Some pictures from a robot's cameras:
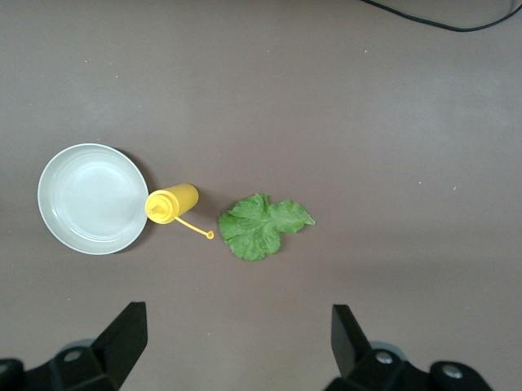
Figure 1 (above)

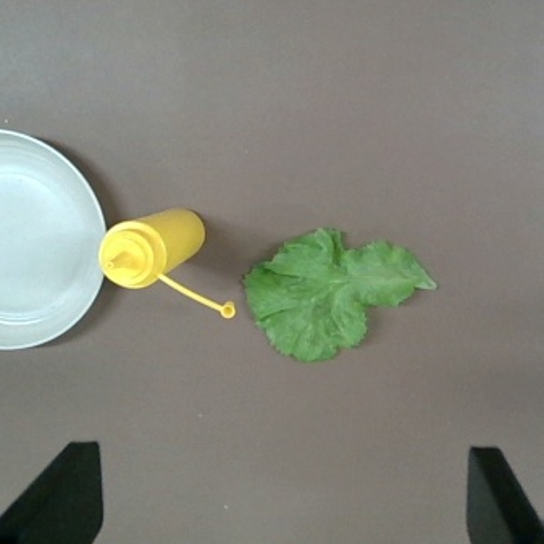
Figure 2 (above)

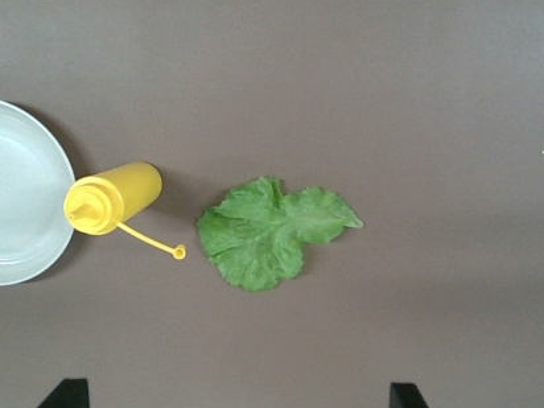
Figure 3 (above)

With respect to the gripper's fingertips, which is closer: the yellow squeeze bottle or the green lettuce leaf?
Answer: The yellow squeeze bottle.
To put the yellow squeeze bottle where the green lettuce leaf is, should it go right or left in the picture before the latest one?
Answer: Right.
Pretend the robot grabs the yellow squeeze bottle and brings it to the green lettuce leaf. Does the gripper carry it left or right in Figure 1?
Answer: Right.
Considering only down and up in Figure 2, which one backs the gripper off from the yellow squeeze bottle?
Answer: Down.
